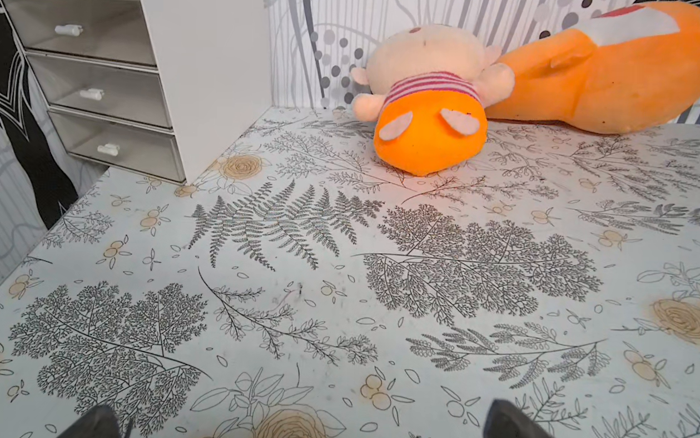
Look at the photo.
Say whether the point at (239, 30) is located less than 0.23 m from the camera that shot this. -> no
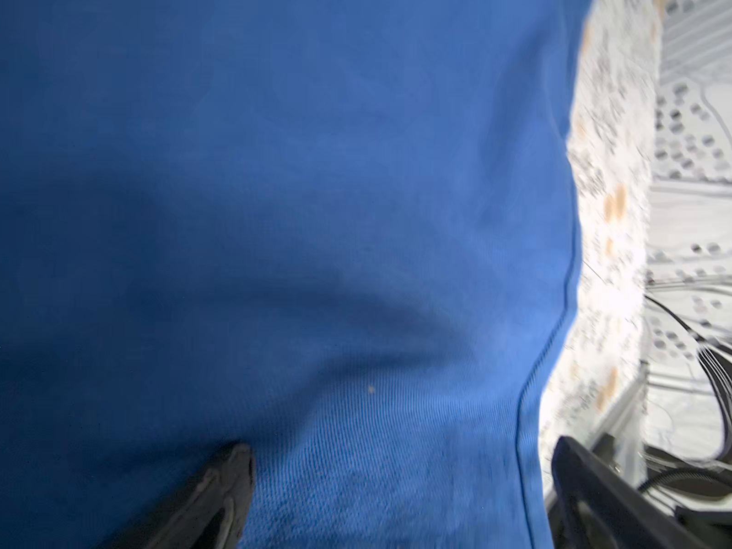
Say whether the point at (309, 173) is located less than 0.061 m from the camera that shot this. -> no
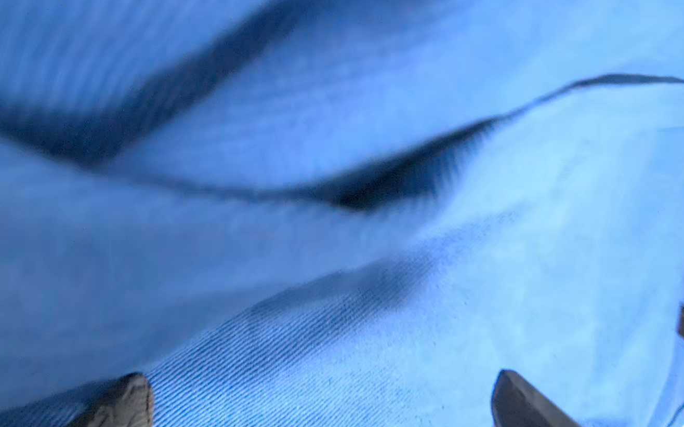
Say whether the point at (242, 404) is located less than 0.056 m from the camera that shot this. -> no
